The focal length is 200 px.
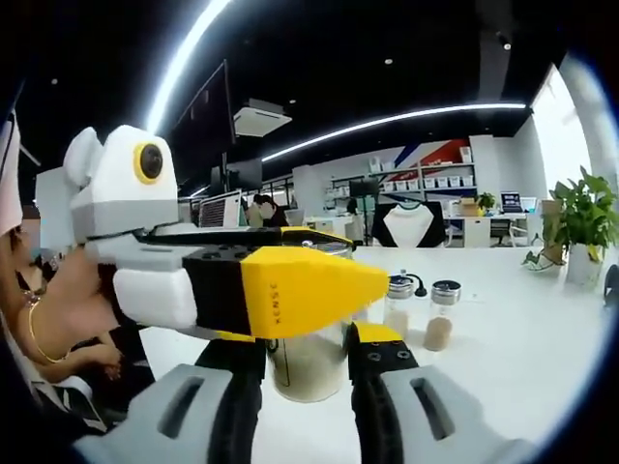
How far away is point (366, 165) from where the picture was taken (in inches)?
209.03

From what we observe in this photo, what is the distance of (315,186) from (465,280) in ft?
18.115

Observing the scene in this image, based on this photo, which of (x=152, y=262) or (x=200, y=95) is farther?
(x=200, y=95)

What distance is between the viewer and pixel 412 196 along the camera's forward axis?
4.494m

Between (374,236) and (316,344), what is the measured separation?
1223mm

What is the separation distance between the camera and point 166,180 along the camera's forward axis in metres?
0.110

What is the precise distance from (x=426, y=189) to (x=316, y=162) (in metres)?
3.537

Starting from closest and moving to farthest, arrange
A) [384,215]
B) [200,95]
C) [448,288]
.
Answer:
1. [448,288]
2. [200,95]
3. [384,215]

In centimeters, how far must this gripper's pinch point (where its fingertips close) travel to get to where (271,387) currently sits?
23.7

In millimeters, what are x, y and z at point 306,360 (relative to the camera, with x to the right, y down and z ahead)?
(0, 67, 91)

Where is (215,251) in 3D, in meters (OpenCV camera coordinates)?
(-0.031, 0.007, 0.064)

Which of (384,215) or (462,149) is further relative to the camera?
(462,149)

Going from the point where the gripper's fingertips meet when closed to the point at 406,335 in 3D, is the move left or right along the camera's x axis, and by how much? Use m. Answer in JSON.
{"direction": "right", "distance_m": 0.189}

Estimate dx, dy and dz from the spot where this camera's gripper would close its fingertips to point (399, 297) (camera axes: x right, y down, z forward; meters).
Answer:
(0.149, 0.059, 0.185)

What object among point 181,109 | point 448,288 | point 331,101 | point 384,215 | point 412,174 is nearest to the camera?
point 448,288

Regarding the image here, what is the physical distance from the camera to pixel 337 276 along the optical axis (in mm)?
61

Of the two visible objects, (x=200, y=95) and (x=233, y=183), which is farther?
(x=233, y=183)

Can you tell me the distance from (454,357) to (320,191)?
5746 millimetres

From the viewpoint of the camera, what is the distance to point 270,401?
215mm

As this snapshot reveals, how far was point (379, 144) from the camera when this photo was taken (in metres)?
4.993

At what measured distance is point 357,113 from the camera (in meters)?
3.521

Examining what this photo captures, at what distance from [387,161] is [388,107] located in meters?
1.950

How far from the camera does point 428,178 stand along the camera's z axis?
412.7 centimetres

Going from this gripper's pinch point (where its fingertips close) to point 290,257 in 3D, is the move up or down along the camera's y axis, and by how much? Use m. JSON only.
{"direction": "up", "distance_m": 0.047}

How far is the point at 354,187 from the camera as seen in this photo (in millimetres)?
3857

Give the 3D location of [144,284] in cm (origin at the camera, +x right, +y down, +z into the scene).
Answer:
(-5.2, 1.7, 4.8)

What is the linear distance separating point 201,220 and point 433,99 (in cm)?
410.6
